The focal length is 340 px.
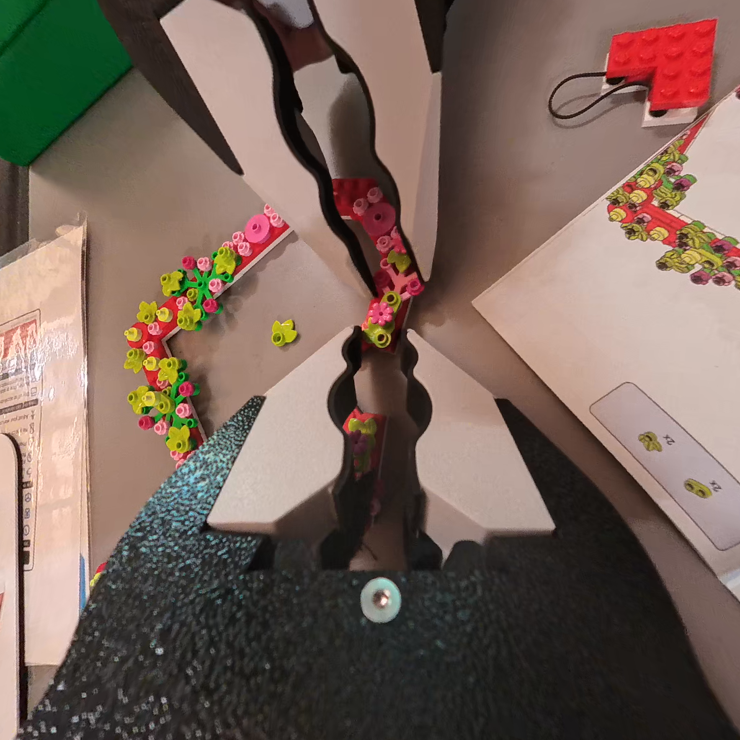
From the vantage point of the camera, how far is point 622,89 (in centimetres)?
13.5

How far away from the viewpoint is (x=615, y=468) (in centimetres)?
11.9

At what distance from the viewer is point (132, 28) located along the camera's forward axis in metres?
0.097

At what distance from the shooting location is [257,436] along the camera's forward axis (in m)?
0.083

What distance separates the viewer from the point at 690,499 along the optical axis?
0.349ft

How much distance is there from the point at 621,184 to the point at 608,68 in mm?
45

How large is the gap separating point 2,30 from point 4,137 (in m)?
0.082

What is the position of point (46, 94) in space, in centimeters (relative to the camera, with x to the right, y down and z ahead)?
(-24.1, -20.5, 25.6)

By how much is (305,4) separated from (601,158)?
0.414 ft

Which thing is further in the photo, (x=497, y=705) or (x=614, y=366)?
(x=614, y=366)

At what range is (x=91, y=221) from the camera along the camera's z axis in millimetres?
256

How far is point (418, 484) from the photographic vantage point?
7.1 cm

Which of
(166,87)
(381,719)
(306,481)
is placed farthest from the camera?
(166,87)

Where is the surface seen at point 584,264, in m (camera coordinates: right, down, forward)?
(0.085, -0.042, 0.132)

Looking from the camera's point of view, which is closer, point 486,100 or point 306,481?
point 306,481

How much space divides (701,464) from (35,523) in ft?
1.169

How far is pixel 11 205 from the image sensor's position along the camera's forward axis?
303 mm

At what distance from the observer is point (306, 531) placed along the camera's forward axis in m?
0.068

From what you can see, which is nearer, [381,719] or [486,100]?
[381,719]

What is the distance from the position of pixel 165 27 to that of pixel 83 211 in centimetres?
23.0

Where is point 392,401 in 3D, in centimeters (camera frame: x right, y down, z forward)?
(1.1, 1.5, 15.4)

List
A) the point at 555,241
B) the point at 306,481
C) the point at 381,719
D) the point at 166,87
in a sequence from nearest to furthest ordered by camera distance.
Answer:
the point at 381,719
the point at 306,481
the point at 166,87
the point at 555,241

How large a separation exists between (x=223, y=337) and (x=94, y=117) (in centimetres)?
24.2
